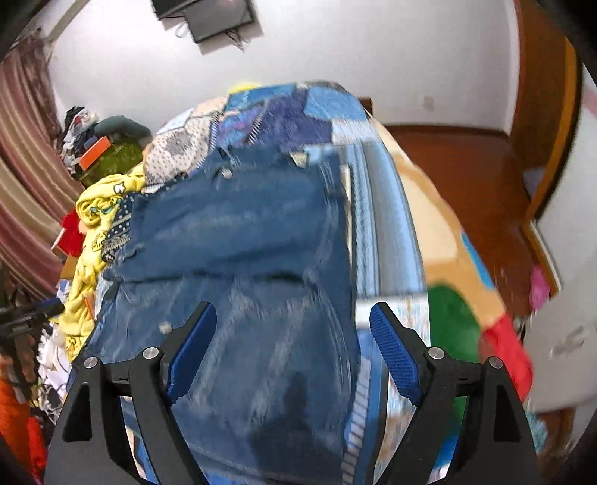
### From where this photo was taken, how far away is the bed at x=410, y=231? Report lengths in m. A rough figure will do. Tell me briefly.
Approximately 0.28 m.

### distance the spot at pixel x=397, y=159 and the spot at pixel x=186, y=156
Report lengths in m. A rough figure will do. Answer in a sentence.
My estimate is 0.61 m.

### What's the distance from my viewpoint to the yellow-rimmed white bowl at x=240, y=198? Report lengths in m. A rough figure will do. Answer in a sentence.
I'd need a view that shows the yellow-rimmed white bowl, and this one doesn't.

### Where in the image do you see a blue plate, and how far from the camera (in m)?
No blue plate in view, so I can't say.

